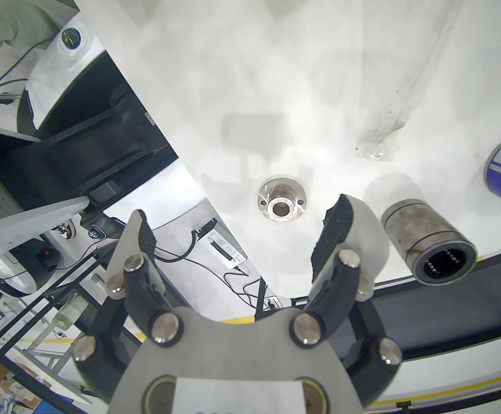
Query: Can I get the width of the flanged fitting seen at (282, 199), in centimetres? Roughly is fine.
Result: 6 centimetres
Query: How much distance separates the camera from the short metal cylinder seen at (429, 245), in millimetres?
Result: 139 millimetres
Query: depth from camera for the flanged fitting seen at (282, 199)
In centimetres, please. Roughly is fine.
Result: 20 centimetres
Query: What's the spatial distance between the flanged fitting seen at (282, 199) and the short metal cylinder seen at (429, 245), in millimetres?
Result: 132 millimetres
